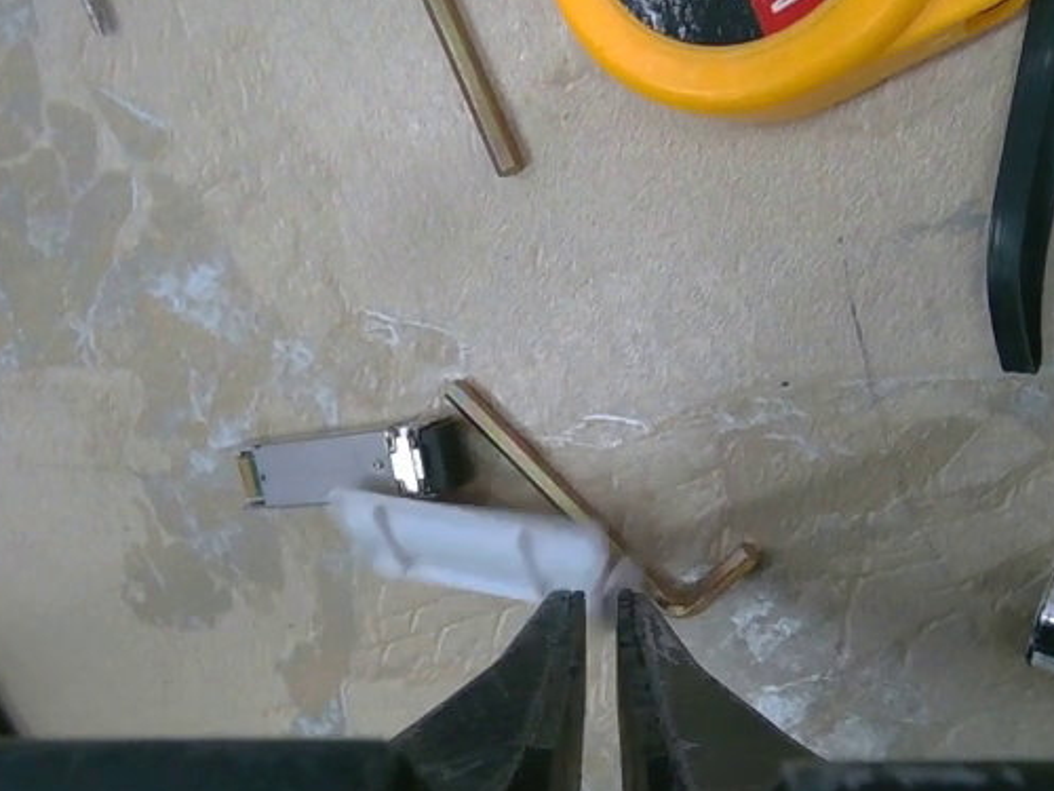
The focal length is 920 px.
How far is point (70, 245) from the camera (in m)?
0.20
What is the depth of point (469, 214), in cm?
16.1
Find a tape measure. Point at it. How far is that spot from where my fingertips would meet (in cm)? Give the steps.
Where the fingertips would meet: at (597, 622), depth ~ 14.8 cm
Tape measure: at (751, 30), depth ~ 11.4 cm
Forward = object depth - fingertip depth = 11.4 - 14.8 = -3.4 cm
Right of the fingertips ~ 2.0 cm
Down from the fingertips ~ -8.0 cm
Distance = sqrt(forward**2 + right**2 + down**2) = sqrt((-3.4)**2 + 2.0**2 + (-8.0)**2) = 8.9 cm
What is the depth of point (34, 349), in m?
0.22
